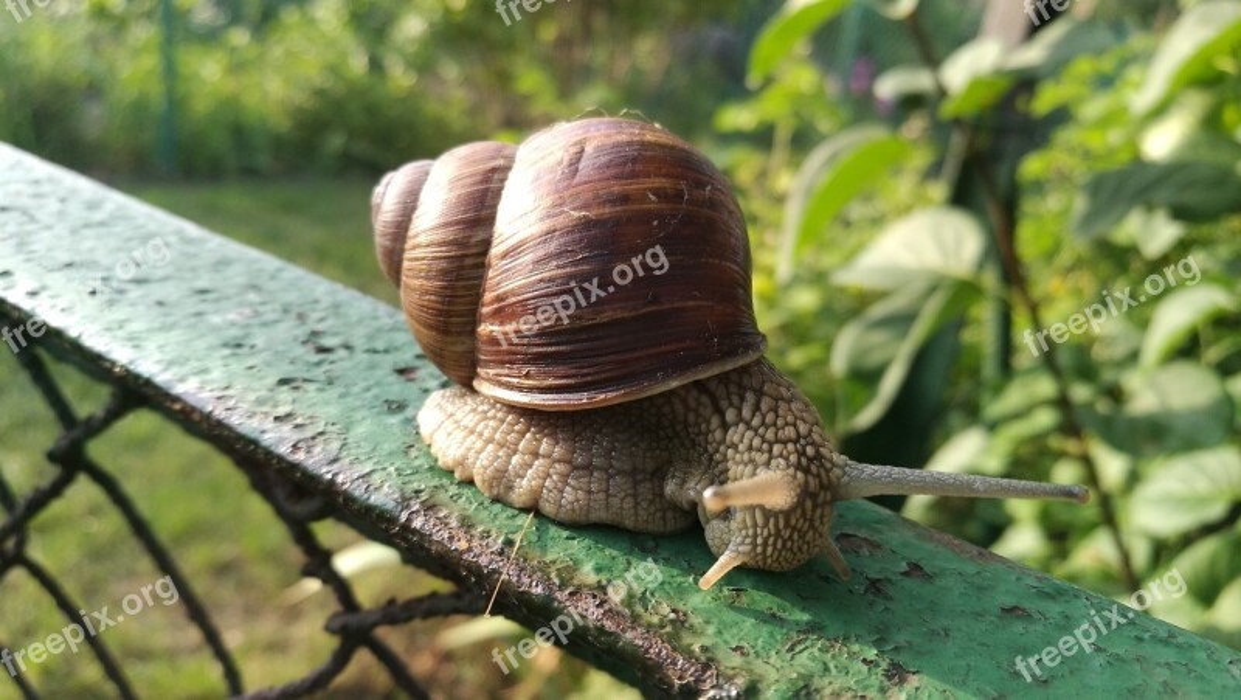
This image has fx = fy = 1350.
**Question:** Let me know whether the brown striped shell at column 570, row 264 is farther from the camera than 3.7 inches. Return a boolean.
**Answer:** true

**Question:** Measure the straight-line distance from the surface at column 109, row 343 to the brown striped shell at column 570, row 264.
**Answer:** about 2.1 inches

**Question:** How far is the surface at column 104, row 345 from me, looking through this camera?
**Answer:** about 5.8 inches

**Question:** The surface at column 615, row 308: more than 10 inches from the lens or not? Return a boolean.
**Answer:** false

**Question:** What's the depth of the surface at column 475, row 483 in this frame?
**Answer:** about 5.6 inches

**Question:** what is distance of the surface at column 109, row 343 to the camera
**Answer:** about 5.8 inches

**Question:** distance from the surface at column 615, row 308 to the surface at column 475, row 483?
**Answer:** about 0.9 inches

